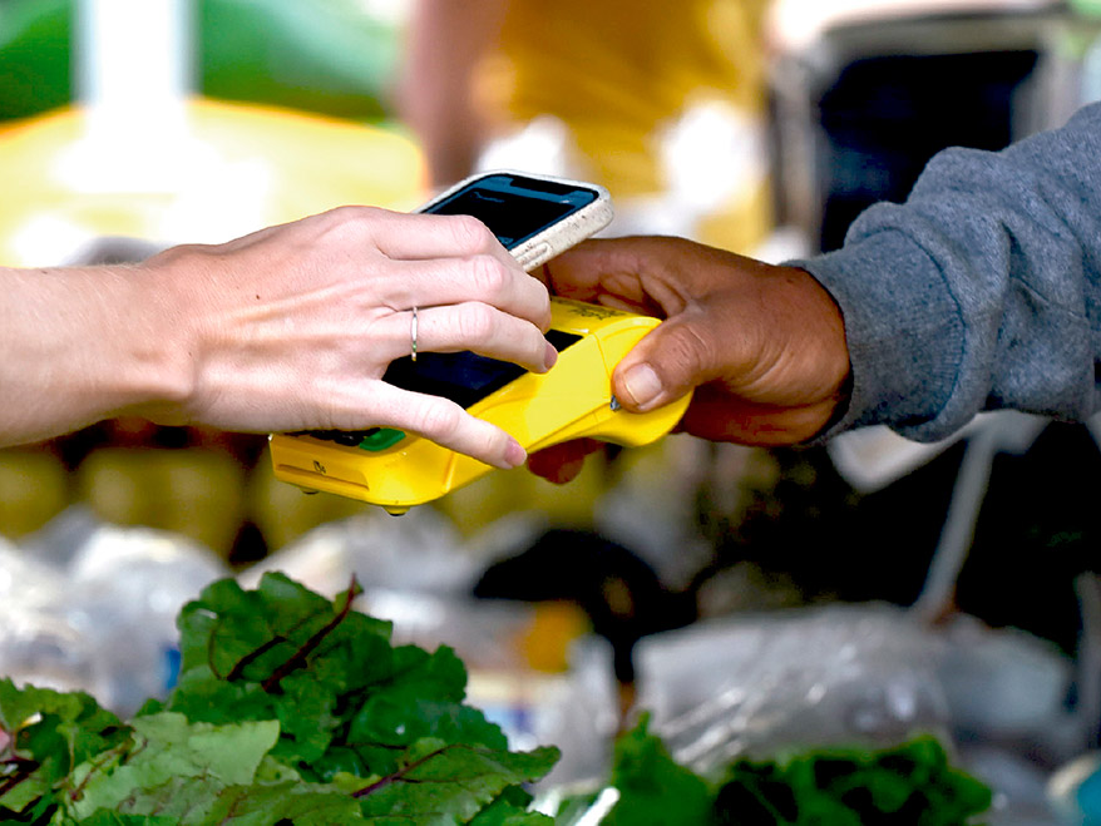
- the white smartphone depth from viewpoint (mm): 819
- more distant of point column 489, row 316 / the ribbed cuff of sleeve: ribbed cuff of sleeve
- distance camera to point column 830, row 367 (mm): 954
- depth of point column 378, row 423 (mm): 765
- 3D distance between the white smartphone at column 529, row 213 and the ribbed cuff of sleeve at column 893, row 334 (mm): 209
